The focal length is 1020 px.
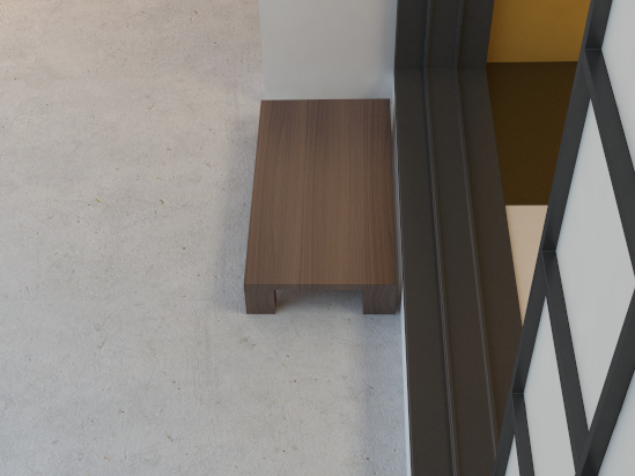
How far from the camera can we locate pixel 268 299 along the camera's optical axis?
2.37 m

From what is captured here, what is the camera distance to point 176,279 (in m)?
2.50

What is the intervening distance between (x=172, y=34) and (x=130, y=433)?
5.08ft

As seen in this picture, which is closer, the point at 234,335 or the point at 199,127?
the point at 234,335

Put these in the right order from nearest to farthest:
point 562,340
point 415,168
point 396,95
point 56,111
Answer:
point 562,340
point 415,168
point 396,95
point 56,111

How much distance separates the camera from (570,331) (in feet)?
3.57

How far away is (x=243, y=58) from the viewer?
125 inches

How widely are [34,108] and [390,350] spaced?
1.37 meters

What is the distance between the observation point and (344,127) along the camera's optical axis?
275 centimetres

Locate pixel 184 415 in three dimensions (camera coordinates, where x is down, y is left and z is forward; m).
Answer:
(0.38, 0.29, 2.19)

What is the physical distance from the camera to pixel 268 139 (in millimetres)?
2723

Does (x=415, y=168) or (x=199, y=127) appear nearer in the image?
(x=415, y=168)

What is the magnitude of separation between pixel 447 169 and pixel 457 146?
3.7 inches

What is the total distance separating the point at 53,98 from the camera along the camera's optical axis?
3052 millimetres

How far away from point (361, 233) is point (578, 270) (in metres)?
1.40

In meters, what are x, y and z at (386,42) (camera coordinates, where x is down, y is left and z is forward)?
(-0.52, -0.18, 2.86)

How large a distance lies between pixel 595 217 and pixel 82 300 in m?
1.68

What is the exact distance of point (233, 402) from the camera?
2211 millimetres

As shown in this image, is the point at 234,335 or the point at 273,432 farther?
the point at 234,335

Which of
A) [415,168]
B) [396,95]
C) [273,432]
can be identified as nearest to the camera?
[273,432]

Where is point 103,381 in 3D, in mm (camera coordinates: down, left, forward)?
(322, 482, 2261)

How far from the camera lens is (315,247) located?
2420 mm

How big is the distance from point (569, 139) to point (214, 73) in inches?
85.2
